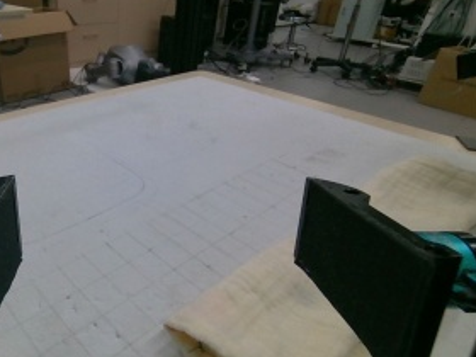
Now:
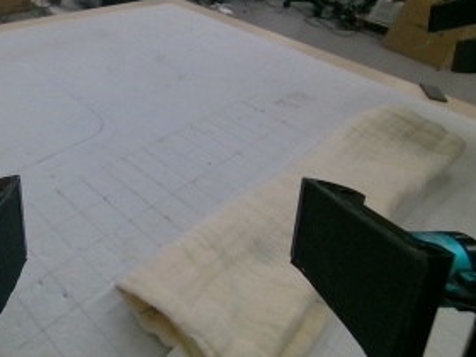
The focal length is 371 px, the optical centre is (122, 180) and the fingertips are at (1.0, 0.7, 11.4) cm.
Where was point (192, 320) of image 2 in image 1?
[238, 353]
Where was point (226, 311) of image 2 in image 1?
[271, 349]
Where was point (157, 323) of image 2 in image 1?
out of view
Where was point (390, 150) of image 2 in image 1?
[426, 199]
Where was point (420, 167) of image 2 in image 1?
[460, 214]
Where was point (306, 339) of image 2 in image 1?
out of view
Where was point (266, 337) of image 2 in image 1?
out of view
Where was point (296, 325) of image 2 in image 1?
out of view
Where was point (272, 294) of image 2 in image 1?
[315, 334]
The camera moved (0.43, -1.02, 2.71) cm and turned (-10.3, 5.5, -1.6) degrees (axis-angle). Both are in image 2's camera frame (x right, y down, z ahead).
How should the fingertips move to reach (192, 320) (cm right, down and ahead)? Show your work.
Match in image 1: (238, 353)
Lens distortion: small
With the camera's turn undone = (238, 353) rotated by (10.3, -5.5, 1.6) degrees = (190, 277)
Shift in y = 277 − 320 = -43 px
Pixels from centre = 277 − 180 = 97 px
Depth = (focal length × move down − pixels from centre × move ahead) / shift = (371 × (-1.02) − 97 × 2.71) / (-43) = (-378.42 − 262.87) / (-43) = -641.29 / (-43) = 14.9 cm
Right of the camera = (x − centre x) × depth / focal length = (192 − 122) × 14.9 / 371 = 2.8 cm
Down from the camera = (y − centre y) × depth / focal length = (320 − 180) × 14.9 / 371 = 5.6 cm
From the fingertips = (right, down, depth) − fingertips = (2.8, 5.6, 14.9) − (1.0, 0.7, 11.4) = (1.8, 4.9, 3.5) cm
Between the fingers? no
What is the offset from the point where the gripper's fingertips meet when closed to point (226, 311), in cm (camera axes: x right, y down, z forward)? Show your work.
Match in image 1: (271, 349)
Lens distortion: small
With the camera's turn undone = (271, 349) rotated by (10.3, -5.5, 1.6) degrees = (220, 273)
Shift in y = 273 − 311 = -38 px
Pixels from centre = 273 − 180 = 93 px
Depth = (focal length × move down − pixels from centre × move ahead) / shift = (371 × (-1.02) − 93 × 2.71) / (-38) = (-378.42 − 252.03) / (-38) = -630.45 / (-38) = 16.6 cm
Right of the camera = (x − centre x) × depth / focal length = (226 − 122) × 16.6 / 371 = 4.7 cm
Down from the camera = (y − centre y) × depth / focal length = (311 − 180) × 16.6 / 371 = 5.9 cm
From the fingertips = (right, down, depth) − fingertips = (4.7, 5.9, 16.6) − (1.0, 0.7, 11.4) = (3.7, 5.2, 5.2) cm
Between the fingers? no
